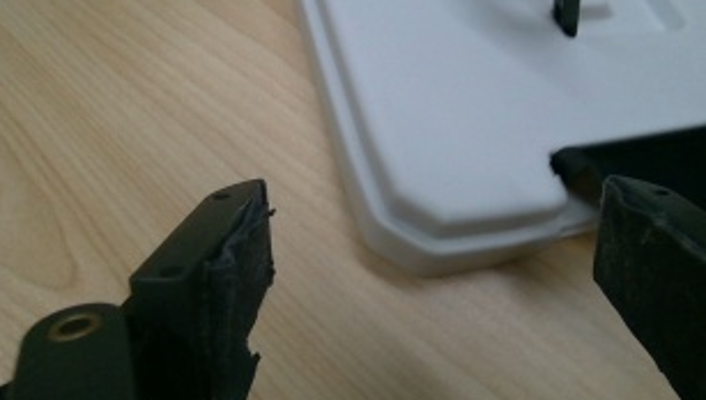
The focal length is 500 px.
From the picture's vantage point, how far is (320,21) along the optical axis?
0.176m

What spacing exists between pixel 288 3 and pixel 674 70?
5.99 inches

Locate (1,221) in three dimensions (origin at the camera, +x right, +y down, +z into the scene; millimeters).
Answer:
(-102, 6, 154)

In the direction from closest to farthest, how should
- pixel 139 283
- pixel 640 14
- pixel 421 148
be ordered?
pixel 139 283, pixel 421 148, pixel 640 14

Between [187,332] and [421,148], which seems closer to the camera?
[187,332]

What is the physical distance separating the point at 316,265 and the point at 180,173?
54mm

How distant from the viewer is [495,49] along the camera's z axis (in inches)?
6.55

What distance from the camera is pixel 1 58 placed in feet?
0.586

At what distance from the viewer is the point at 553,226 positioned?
0.152 metres

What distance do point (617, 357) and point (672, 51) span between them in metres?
0.114

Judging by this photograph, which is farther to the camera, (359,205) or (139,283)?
(359,205)

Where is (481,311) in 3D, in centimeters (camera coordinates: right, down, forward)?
(4.1, 3.5, 15.7)

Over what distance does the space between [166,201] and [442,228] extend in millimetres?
87

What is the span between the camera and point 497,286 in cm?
16.1

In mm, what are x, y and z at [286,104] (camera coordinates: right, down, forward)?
(-24, -35, 183)

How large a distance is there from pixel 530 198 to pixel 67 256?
135mm

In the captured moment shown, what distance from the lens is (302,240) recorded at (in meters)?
0.162

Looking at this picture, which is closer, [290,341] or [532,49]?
[290,341]

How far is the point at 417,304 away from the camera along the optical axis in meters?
0.156

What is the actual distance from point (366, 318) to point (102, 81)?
0.122 meters

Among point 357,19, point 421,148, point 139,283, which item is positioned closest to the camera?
point 139,283

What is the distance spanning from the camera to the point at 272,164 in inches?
6.79

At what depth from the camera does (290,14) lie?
7.98 inches
